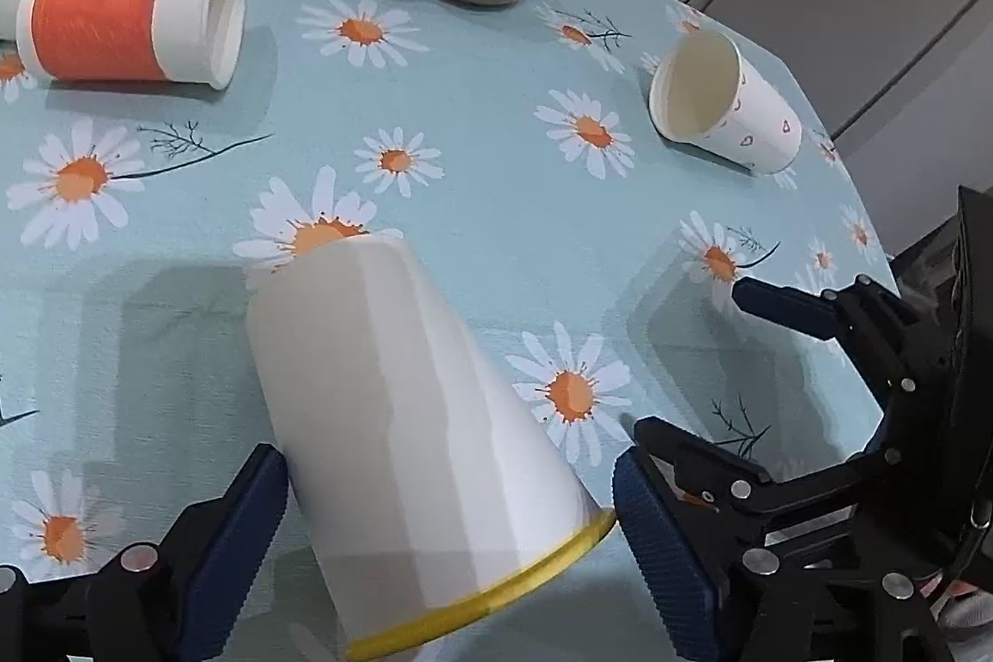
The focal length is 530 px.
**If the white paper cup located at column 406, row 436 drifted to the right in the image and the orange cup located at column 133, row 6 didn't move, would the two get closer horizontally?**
no

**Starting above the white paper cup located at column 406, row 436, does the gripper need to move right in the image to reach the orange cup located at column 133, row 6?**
no

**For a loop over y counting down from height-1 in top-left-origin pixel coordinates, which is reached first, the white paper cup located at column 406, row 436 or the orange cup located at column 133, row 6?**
the white paper cup

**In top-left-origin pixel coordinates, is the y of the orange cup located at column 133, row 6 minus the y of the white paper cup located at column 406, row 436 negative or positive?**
negative

